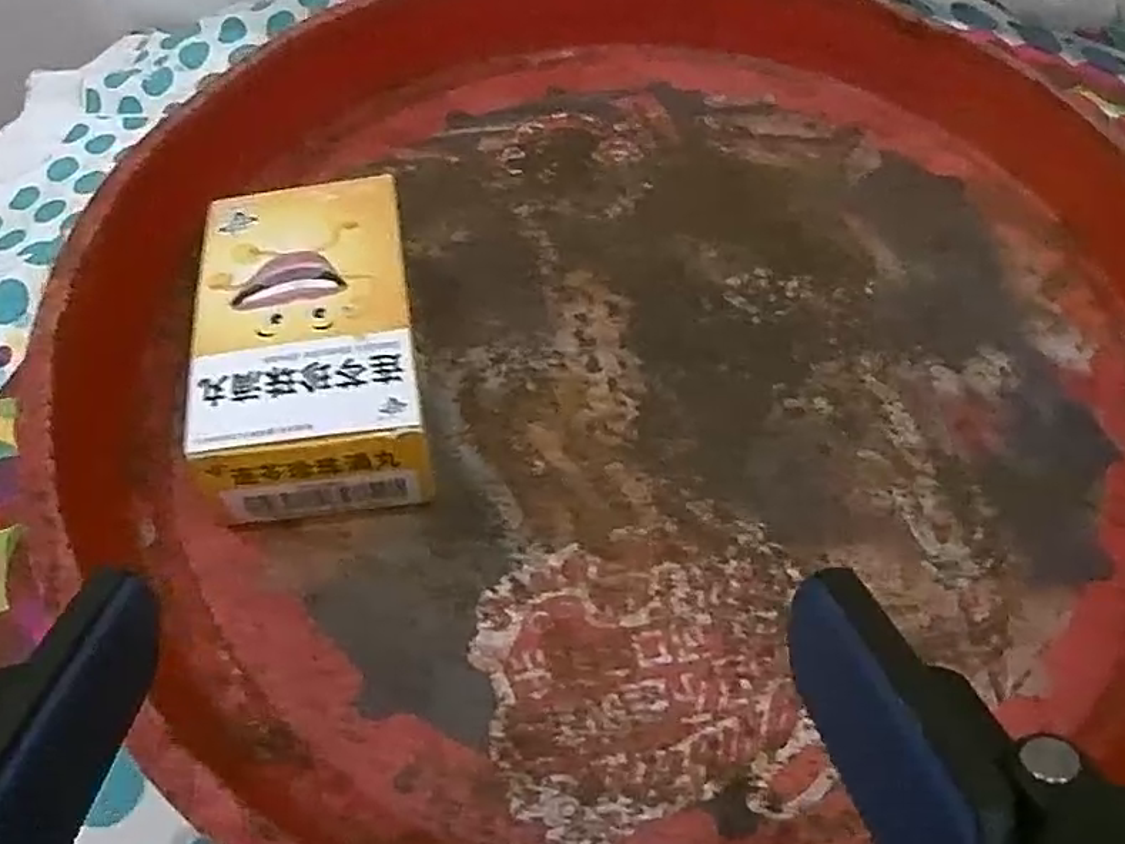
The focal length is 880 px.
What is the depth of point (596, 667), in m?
0.171
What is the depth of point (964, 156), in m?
0.276
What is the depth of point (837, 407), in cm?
21.0
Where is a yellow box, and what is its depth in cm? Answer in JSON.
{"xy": [305, 389], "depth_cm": 18.4}
